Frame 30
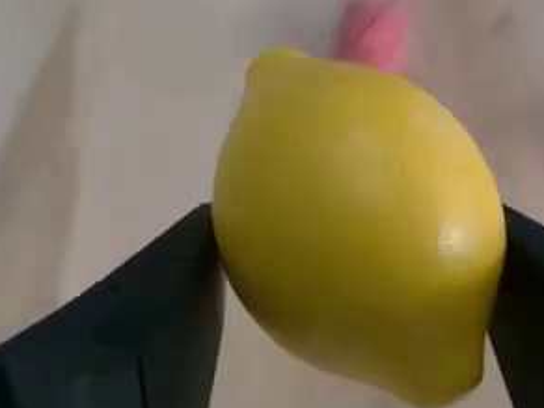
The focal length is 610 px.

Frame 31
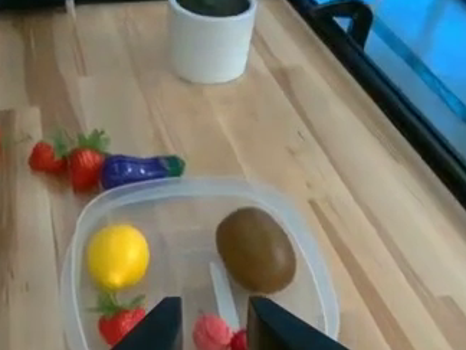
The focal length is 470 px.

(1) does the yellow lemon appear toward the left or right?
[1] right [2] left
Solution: [2] left
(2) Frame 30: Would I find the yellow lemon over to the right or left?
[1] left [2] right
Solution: [2] right
